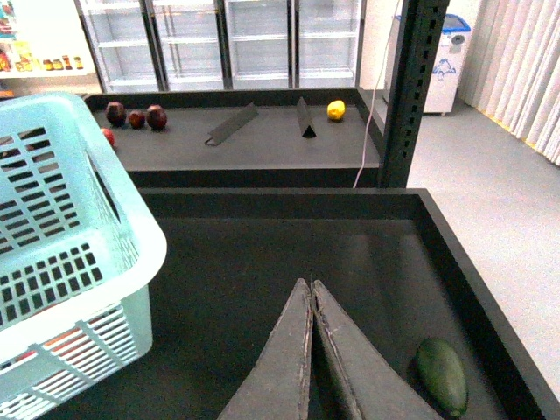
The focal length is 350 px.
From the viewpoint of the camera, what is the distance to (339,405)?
0.069 m

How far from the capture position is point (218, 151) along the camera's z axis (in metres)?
1.086

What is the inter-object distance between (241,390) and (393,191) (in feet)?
2.481

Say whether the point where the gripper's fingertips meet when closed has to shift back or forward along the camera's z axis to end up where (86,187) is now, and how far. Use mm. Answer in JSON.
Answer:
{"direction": "forward", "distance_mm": 316}

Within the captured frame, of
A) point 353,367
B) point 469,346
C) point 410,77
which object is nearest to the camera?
point 353,367

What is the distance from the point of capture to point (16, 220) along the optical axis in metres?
0.411

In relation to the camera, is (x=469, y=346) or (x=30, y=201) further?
(x=469, y=346)

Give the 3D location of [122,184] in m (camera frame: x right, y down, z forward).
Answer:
(-0.123, -0.023, 0.271)

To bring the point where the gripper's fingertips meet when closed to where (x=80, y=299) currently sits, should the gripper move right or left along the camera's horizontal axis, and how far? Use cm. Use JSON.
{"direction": "left", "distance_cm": 12.4}

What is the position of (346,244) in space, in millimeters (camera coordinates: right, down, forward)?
(139, 64, 739)

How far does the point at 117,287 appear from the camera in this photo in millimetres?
207

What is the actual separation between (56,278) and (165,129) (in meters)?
0.913

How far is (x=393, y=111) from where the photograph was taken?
70.5 cm

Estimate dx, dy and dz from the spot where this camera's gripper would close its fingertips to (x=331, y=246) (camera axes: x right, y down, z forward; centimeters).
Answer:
(10.0, 4.5, 63.7)

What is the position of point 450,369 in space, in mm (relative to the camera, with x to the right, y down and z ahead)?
(224, 205, 454)

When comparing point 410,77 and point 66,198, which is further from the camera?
point 410,77

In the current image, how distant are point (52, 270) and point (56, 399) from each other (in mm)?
185

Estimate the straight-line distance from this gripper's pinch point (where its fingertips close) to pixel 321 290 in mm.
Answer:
11

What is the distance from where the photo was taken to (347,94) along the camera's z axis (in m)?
1.425

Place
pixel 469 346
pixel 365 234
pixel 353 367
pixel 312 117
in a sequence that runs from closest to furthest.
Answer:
pixel 353 367 → pixel 469 346 → pixel 365 234 → pixel 312 117

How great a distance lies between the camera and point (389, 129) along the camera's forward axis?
0.729 metres

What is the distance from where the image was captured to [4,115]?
355 mm

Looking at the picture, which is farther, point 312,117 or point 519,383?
point 312,117

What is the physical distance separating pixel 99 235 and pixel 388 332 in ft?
1.468

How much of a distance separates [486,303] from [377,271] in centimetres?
20.1

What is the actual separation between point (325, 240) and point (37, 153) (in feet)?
1.760

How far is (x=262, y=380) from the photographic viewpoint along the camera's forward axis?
0.063 m
